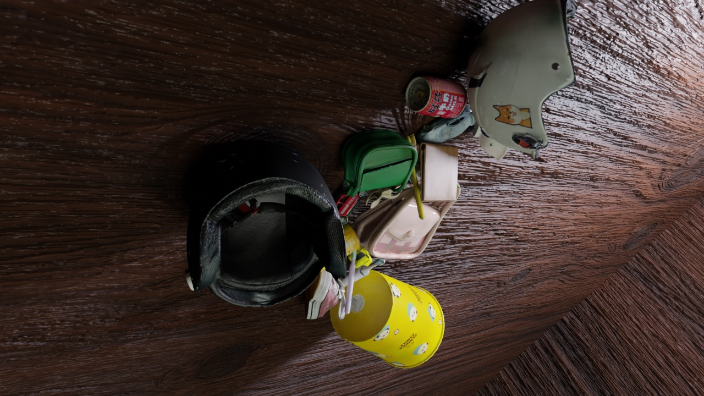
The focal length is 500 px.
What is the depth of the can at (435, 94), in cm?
88.3
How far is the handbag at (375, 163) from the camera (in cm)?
92.7
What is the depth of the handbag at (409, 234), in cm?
110.6
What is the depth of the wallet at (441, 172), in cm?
99.9
